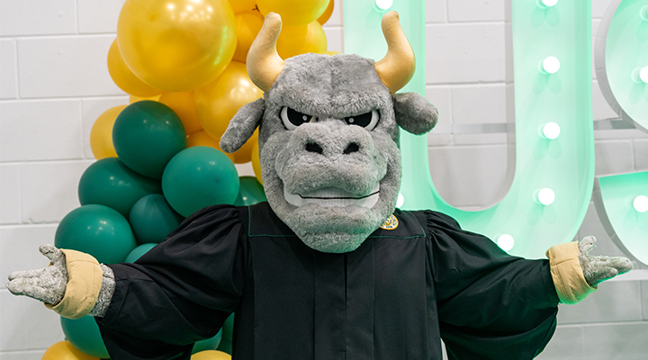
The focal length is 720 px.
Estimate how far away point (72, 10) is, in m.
2.71
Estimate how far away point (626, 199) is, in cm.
233.7
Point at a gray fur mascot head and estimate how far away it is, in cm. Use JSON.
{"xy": [330, 134], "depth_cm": 162.3}
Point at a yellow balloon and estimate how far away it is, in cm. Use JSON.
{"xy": [224, 98], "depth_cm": 213.3}
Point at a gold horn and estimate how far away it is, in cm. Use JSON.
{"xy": [395, 55], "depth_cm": 172.7}
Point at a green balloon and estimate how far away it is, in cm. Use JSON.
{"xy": [114, 185], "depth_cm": 213.4}
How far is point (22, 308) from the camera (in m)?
2.68
